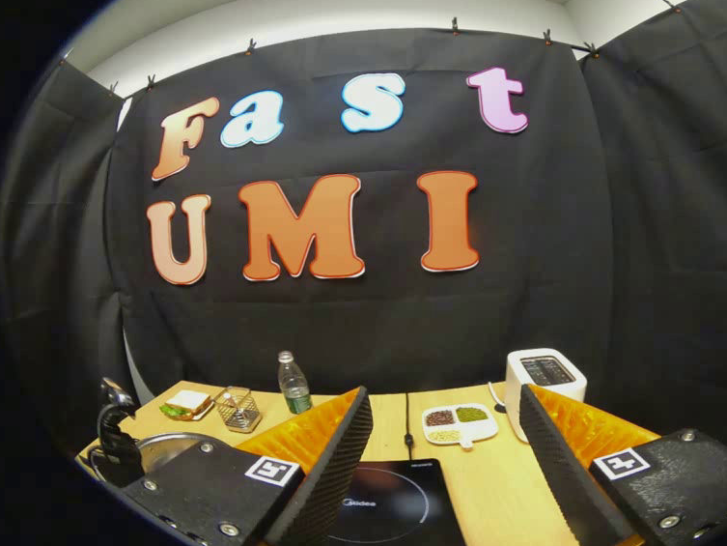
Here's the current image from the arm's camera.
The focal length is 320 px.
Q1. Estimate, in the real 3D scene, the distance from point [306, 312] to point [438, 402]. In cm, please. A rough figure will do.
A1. 44 cm

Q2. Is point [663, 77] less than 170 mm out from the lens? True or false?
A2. False

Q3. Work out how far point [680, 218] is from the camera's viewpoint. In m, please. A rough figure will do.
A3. 0.48 m

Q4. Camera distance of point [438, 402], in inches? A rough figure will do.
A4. 28 in

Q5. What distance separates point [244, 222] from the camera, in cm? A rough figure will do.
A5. 86 cm

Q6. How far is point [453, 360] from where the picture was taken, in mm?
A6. 819 mm

